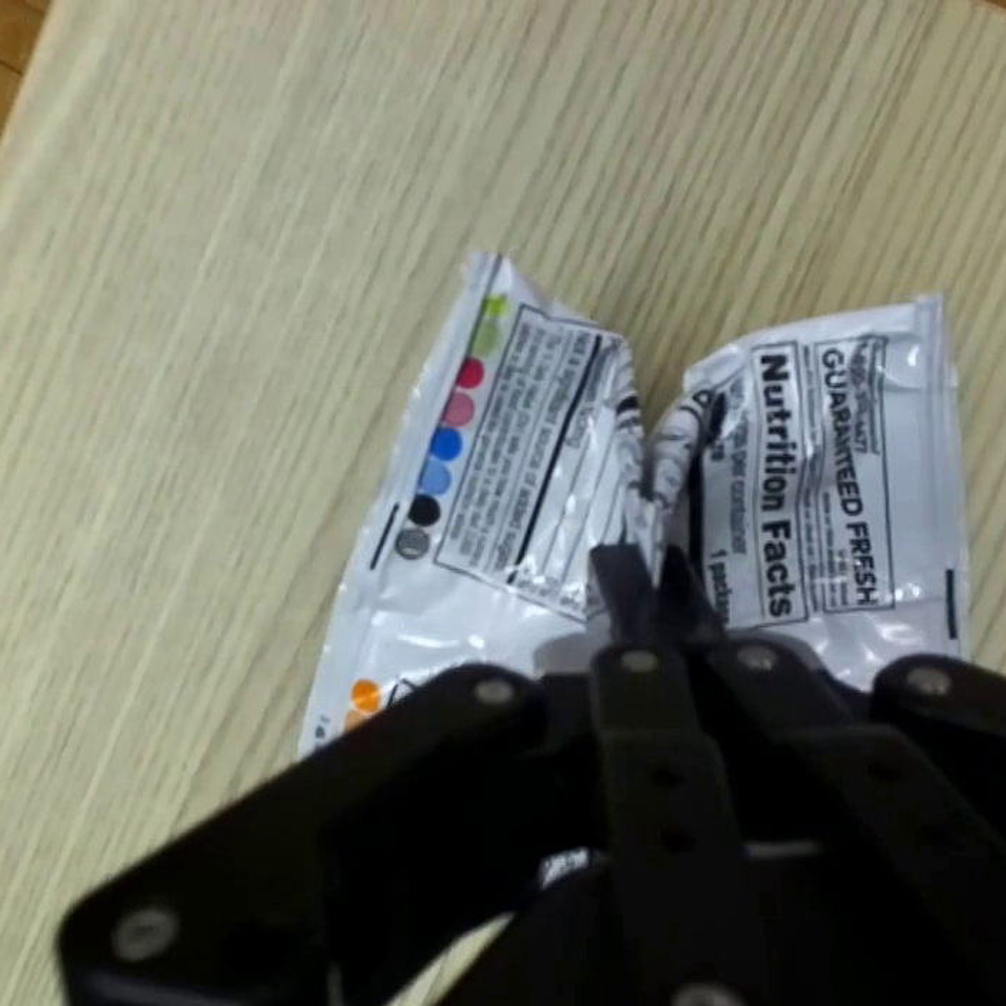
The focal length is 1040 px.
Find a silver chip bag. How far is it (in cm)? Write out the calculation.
Location: (823, 505)
Edge pixels: (691, 505), (962, 488)
Size in the image = √((962 − 691)² + (505 − 488)²) = 272 px
True size ≈ 4.5 cm
Depth = focal length × true size / size in the image = 1040 × 4.5 / 272 = 17.2 cm
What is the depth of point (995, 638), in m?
0.206
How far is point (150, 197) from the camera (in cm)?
22.2
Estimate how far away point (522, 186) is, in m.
0.212
